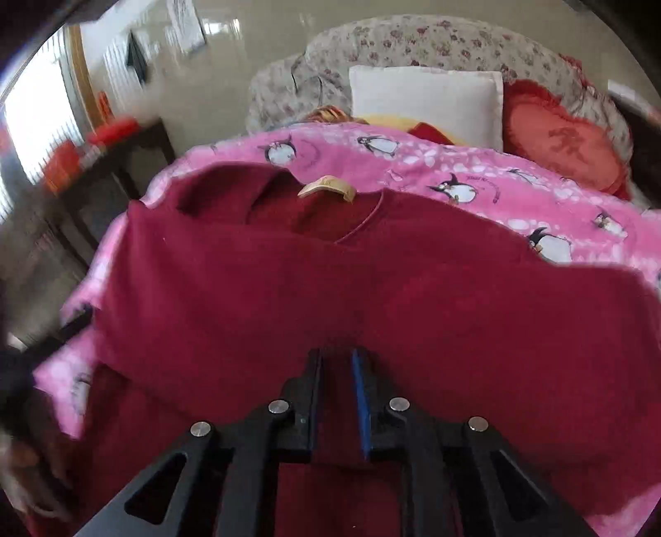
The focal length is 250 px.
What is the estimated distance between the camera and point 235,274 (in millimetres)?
139

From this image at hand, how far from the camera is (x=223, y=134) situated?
3.623ft

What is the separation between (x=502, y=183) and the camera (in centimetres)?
20.3

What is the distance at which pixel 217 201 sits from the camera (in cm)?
19.2

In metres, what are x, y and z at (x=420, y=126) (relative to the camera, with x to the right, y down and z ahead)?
(0.180, -0.344, 0.420)

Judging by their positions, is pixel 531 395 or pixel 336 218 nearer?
pixel 531 395

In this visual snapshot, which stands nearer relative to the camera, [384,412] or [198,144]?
[384,412]

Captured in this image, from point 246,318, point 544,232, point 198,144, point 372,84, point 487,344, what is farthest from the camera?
point 198,144

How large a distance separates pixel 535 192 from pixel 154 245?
35.8 cm

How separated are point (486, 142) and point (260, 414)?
0.64 m

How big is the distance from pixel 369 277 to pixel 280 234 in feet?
0.20

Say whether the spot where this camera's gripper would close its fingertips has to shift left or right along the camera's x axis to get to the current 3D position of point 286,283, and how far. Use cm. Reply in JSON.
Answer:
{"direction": "left", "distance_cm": 2.6}

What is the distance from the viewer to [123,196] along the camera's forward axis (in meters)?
1.54

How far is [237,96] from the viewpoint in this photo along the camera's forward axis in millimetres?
914

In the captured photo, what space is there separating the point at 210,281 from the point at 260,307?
39 millimetres

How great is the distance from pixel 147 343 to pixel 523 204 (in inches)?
12.72

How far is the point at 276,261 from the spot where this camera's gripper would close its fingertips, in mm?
65

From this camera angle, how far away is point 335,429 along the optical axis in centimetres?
9.8

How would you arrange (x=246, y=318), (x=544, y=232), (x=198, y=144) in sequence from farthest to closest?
(x=198, y=144) → (x=544, y=232) → (x=246, y=318)

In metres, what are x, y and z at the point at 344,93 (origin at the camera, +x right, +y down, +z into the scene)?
(0.032, -0.565, 0.559)

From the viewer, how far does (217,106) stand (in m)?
0.97

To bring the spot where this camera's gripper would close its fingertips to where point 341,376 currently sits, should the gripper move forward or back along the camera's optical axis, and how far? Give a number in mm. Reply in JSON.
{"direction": "back", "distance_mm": 20}

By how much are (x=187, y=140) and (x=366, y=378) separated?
1720 millimetres

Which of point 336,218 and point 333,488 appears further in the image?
point 336,218

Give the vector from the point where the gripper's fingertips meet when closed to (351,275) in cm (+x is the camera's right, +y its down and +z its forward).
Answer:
(0.9, -4.6, 0.7)

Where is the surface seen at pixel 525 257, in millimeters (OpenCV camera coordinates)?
(129, -24, 135)

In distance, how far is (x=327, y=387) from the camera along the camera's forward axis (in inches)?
4.24
